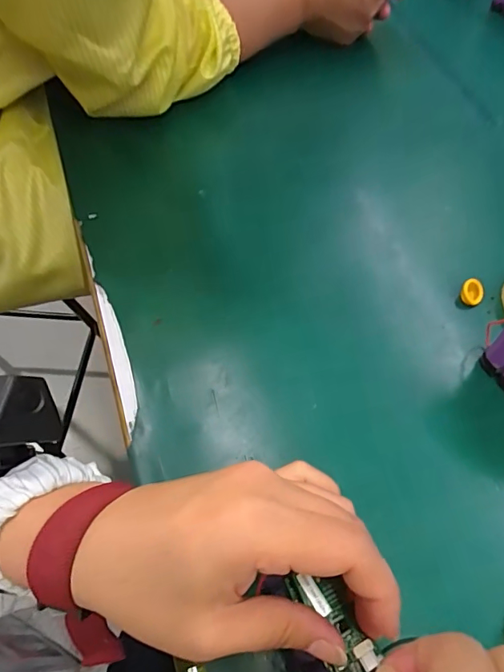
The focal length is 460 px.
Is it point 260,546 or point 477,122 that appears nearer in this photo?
point 260,546

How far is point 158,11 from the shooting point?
1.584 ft

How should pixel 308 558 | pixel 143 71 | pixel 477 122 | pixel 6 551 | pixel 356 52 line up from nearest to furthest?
pixel 308 558 → pixel 6 551 → pixel 143 71 → pixel 477 122 → pixel 356 52

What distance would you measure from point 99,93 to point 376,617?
1.671 ft

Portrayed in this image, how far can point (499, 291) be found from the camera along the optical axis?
40.0cm

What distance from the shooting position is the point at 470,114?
560 millimetres

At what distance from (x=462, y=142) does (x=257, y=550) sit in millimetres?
537

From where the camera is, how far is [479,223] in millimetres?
459

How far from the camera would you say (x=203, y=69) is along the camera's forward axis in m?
0.53

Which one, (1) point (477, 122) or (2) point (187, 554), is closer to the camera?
(2) point (187, 554)

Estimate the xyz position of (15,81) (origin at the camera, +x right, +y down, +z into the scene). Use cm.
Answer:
(-22.6, -23.8, 52.2)

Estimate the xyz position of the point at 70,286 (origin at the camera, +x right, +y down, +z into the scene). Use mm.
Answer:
(-192, -45, 534)

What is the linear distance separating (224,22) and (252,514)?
532 mm

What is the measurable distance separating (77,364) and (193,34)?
765 mm

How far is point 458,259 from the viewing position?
1.414 ft

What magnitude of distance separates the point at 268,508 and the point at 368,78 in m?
0.61

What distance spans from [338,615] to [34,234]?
46.2 cm

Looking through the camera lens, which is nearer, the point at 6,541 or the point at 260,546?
the point at 260,546

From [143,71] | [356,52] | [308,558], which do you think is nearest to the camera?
[308,558]

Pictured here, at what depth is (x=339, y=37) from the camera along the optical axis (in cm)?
62.1

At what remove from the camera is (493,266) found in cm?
41.3

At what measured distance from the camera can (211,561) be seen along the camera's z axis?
143mm

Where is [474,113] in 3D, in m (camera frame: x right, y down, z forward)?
(0.261, -0.248, 0.560)
